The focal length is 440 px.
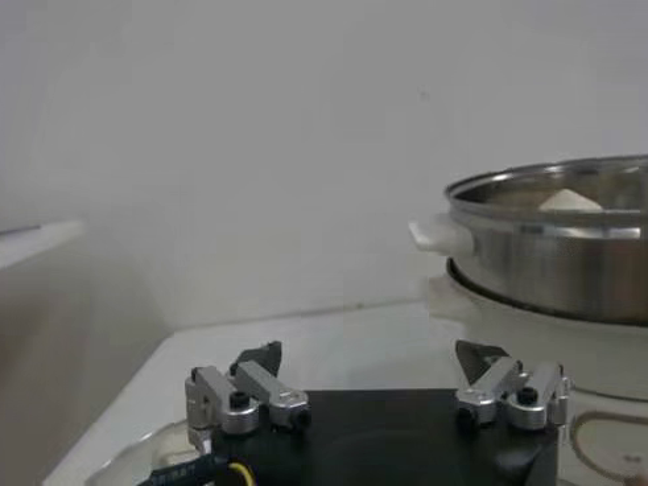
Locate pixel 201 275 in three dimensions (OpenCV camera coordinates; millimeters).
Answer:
(-200, 53, 720)

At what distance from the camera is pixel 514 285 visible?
0.30 metres

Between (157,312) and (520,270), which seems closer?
(520,270)

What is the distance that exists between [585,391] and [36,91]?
0.78 metres

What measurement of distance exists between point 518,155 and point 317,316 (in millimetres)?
405

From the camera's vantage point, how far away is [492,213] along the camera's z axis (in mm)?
305

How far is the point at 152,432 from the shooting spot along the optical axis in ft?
1.56

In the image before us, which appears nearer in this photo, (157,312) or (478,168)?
(478,168)

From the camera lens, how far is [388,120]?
0.64 meters

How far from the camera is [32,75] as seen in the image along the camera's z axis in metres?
0.65

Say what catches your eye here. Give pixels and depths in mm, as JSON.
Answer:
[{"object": "steamer", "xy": [609, 266], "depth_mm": 252}]

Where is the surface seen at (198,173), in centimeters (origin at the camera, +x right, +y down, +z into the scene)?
(-19.2, -10.6, 67.8)

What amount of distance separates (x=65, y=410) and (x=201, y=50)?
2.190 feet

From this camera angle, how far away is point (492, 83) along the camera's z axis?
0.62m

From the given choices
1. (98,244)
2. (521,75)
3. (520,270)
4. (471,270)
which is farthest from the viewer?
(98,244)

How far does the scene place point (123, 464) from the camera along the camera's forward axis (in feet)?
1.42

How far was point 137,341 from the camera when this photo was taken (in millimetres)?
756

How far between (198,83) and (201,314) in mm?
366
